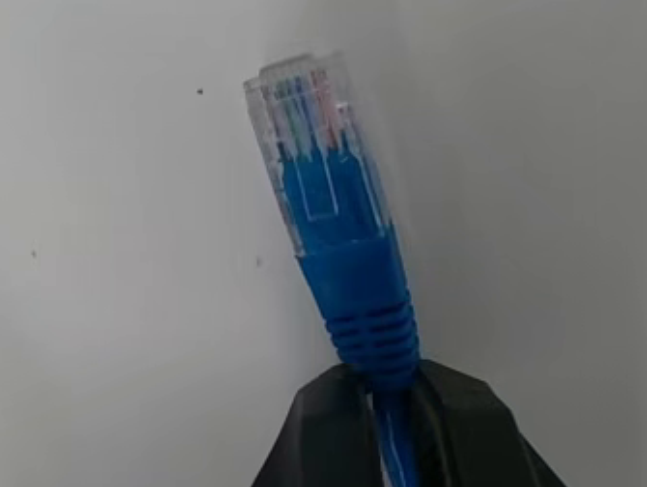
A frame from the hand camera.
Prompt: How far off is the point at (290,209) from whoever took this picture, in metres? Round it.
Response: Maybe 0.08 metres.

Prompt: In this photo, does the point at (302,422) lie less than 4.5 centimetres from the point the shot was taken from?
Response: nope

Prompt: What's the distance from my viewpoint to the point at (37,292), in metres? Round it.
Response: I'd say 0.10 metres.

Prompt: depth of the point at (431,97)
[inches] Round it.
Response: About 4 inches.

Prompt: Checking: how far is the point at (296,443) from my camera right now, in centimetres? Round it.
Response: Maybe 7 centimetres.

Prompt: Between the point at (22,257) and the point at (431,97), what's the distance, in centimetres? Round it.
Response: Just about 5 centimetres.

